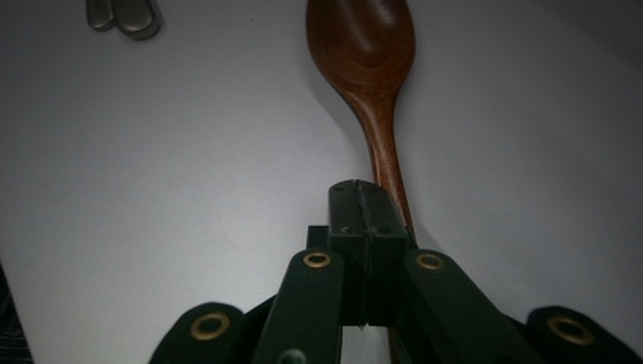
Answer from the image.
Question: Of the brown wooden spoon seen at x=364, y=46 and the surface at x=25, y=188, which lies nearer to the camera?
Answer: the brown wooden spoon seen at x=364, y=46

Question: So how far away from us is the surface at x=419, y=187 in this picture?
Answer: about 11.4 centimetres

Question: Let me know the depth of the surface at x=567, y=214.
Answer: about 10.6 centimetres

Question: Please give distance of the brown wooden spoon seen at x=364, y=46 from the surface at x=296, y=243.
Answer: about 6.8 centimetres

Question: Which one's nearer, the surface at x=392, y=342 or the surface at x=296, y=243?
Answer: the surface at x=392, y=342

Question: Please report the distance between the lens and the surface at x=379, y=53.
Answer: about 10.3 centimetres

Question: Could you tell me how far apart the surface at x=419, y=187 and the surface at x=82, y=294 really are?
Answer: about 12.1 centimetres

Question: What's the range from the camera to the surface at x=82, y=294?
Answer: about 11.2 centimetres

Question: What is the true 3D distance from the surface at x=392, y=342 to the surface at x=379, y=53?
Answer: about 8.2 centimetres

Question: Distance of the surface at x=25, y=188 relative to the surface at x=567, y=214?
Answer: about 19.7 centimetres

